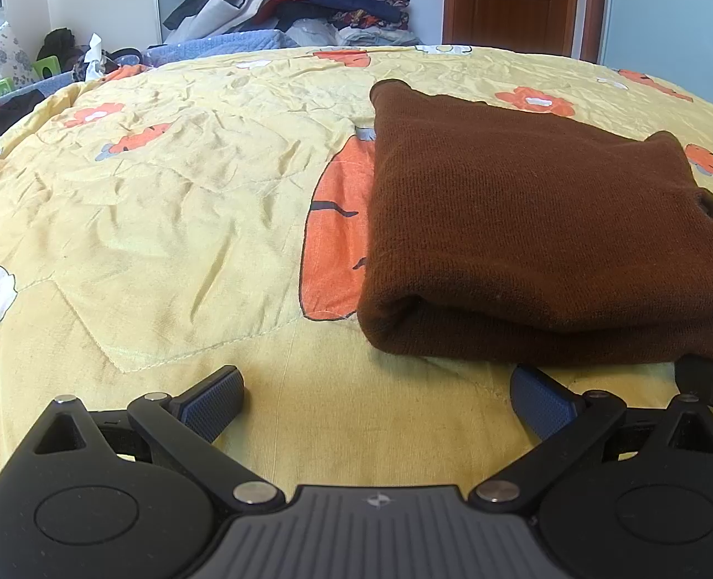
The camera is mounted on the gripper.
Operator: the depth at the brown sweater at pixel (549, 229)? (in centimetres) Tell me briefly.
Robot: Maybe 15.9 cm.
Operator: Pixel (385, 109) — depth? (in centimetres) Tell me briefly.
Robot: Close to 28.9 cm.
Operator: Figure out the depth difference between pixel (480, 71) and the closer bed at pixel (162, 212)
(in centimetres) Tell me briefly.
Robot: Estimated 26.9 cm.
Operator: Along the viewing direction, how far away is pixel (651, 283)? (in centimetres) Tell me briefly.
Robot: 13.2 cm from the camera.
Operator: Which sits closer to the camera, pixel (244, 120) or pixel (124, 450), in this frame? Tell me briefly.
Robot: Closer: pixel (124, 450)
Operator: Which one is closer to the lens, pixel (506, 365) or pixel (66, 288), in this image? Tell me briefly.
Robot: Closer: pixel (506, 365)
